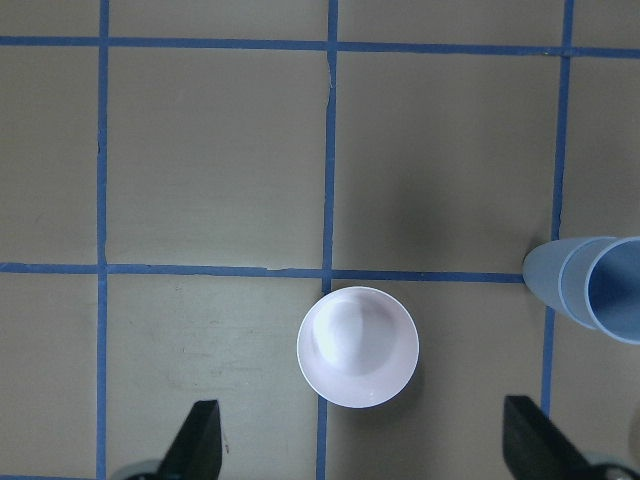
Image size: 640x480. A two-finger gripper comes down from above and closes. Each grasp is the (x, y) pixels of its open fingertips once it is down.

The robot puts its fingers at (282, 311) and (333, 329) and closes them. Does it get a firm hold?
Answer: Yes

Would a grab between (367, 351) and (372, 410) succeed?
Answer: Yes

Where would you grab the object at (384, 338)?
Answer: [[376, 334], [421, 323]]

